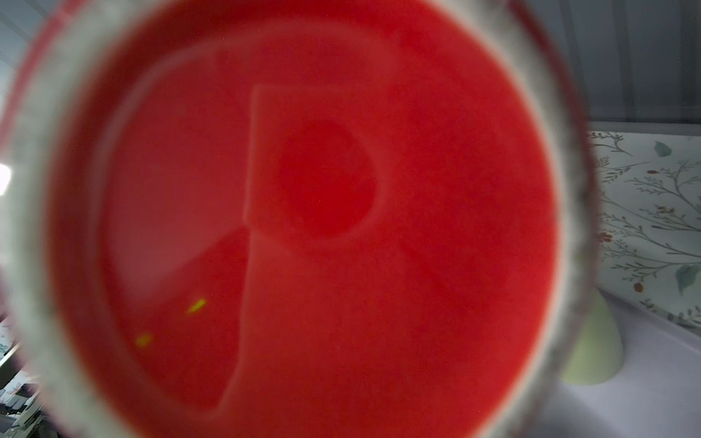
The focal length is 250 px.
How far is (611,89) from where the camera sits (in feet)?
1.230

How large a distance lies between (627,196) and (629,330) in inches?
6.49

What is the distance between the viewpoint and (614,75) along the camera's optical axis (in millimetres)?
360

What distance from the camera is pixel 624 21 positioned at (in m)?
0.313

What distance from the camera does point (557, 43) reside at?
38.8cm

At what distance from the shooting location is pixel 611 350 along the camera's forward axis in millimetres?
226

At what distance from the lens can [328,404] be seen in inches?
2.17

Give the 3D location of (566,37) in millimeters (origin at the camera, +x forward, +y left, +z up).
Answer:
(372, -348, 251)

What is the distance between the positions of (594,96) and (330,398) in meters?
0.586

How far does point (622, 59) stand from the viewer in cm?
34.0

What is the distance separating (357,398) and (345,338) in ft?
0.058

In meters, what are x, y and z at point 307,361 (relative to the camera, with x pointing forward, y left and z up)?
(0.060, 0.008, -0.034)

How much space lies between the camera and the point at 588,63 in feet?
1.229

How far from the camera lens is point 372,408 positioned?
0.202 feet

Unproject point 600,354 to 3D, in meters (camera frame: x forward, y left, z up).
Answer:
(0.226, -0.241, -0.121)
